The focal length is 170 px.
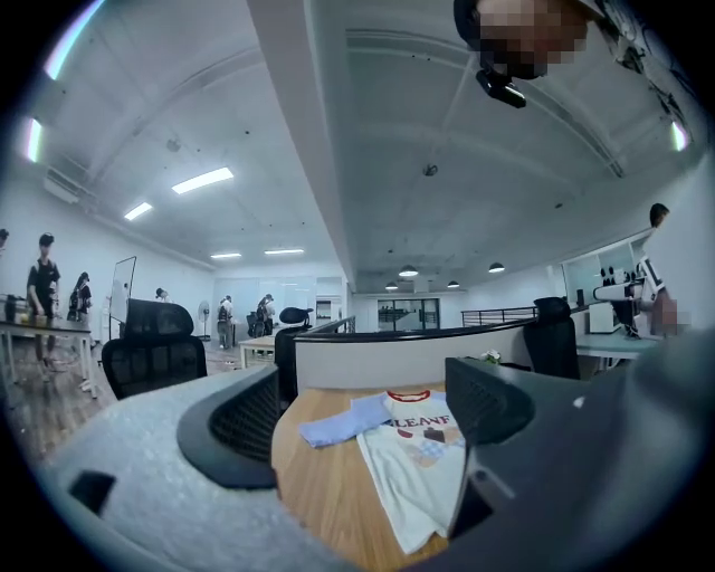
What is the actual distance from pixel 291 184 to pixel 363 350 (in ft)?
11.66

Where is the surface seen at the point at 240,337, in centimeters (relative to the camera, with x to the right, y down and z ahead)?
(-400.2, 179.4, 465.7)

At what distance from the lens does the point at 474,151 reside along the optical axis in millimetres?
2023

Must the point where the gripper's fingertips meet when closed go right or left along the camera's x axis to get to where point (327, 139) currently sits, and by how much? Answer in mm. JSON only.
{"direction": "left", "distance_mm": 228}

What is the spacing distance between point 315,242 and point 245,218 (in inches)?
91.24

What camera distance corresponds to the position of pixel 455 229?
4.43 m

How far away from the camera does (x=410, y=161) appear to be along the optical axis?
2.41 metres

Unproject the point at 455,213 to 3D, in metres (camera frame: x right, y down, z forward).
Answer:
(2.295, -1.736, 3.748)

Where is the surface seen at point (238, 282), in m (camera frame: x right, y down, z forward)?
(-4.287, -0.036, 5.022)

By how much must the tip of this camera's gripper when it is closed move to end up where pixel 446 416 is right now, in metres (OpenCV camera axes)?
(0.271, 0.396, 0.337)

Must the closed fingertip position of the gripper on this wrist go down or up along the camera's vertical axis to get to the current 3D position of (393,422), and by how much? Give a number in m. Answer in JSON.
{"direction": "down", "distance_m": 0.400}

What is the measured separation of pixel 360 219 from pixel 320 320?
3.30m

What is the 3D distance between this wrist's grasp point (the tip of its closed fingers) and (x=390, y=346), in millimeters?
746

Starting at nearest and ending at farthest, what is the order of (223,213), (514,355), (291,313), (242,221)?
(514,355)
(291,313)
(223,213)
(242,221)

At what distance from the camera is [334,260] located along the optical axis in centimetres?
558.3

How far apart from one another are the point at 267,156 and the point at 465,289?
8.24 meters

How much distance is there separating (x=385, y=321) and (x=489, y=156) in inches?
232.82

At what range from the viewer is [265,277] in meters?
5.20

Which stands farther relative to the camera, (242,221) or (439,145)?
(242,221)

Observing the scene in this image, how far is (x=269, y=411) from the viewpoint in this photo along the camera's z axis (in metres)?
0.06

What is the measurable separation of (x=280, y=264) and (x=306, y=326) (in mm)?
4725

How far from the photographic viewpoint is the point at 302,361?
0.77m

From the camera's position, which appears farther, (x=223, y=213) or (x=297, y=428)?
(x=223, y=213)

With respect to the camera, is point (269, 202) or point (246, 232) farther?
point (246, 232)

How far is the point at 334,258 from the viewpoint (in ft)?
18.31

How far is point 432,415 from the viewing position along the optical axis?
1.549 ft

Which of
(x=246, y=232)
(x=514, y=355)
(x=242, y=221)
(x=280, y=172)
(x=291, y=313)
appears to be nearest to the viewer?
(x=514, y=355)
